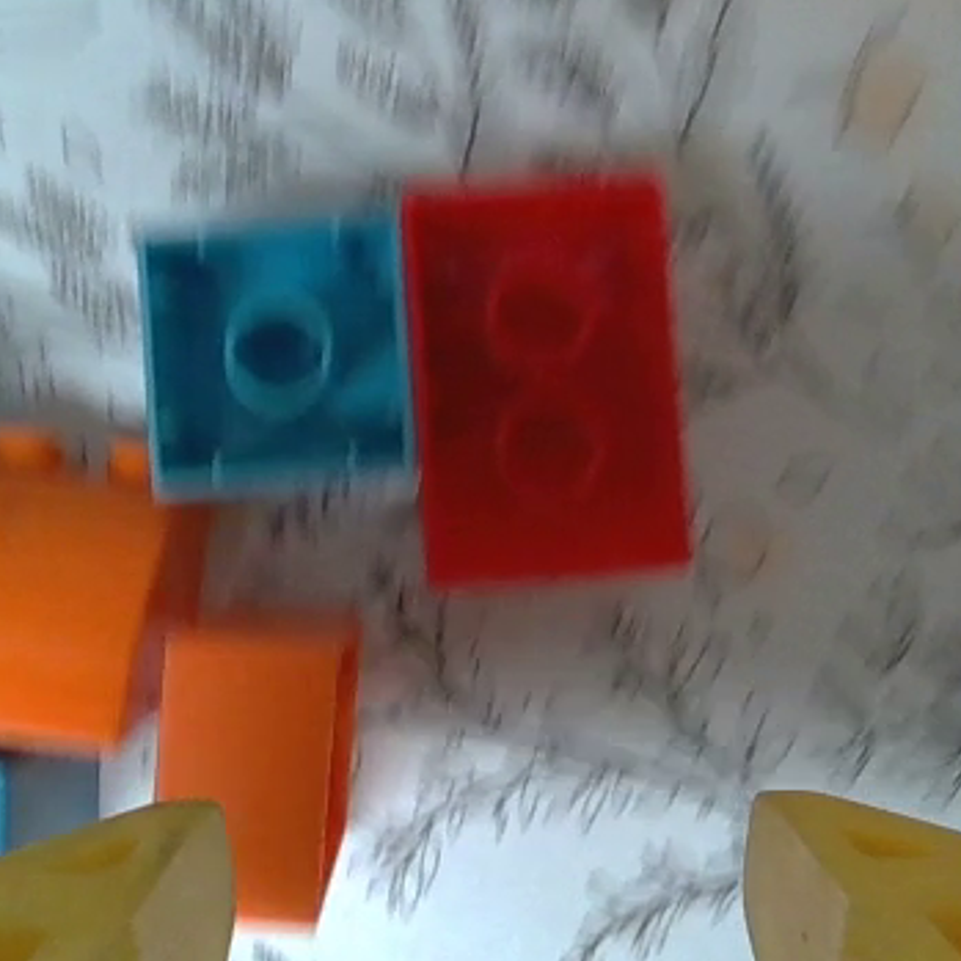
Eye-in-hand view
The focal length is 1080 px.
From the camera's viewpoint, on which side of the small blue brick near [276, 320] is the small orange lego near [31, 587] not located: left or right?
right
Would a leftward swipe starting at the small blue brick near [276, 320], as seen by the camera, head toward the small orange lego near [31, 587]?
yes
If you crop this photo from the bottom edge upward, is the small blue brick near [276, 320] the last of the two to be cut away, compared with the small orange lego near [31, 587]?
yes
